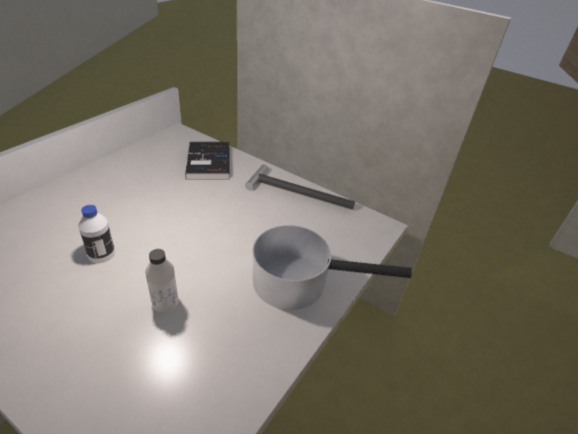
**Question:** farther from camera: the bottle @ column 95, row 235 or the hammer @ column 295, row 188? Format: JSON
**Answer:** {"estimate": "hammer"}

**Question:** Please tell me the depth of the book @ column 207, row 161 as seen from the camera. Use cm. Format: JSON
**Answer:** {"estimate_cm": 126.8}

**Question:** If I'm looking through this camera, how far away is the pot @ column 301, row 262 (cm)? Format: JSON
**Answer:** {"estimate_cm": 99.3}

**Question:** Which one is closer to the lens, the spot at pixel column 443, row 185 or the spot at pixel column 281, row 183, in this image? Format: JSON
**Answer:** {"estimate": "spot at pixel column 281, row 183"}

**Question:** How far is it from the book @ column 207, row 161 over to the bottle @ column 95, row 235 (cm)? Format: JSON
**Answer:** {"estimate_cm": 46.0}

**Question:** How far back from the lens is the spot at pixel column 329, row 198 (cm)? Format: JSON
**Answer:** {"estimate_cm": 117.2}

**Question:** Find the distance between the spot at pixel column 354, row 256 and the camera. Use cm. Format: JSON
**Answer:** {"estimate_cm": 102.8}

